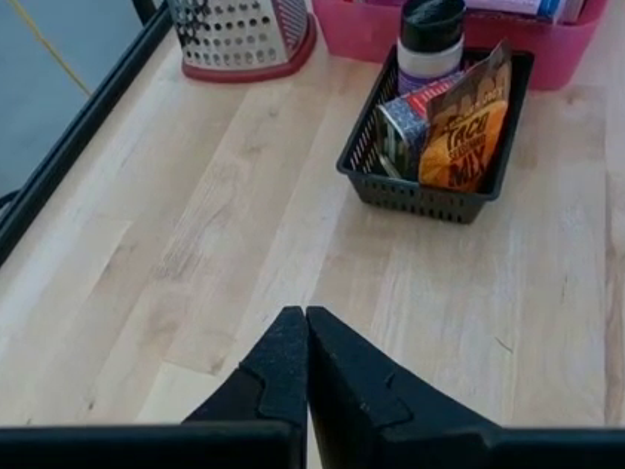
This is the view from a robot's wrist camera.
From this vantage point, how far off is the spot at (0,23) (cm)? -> 257.6
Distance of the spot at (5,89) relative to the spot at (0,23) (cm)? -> 74.1
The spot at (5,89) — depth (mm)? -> 2158
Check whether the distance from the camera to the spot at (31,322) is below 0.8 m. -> Yes
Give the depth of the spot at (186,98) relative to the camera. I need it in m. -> 0.524
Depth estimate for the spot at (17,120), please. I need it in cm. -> 198.7
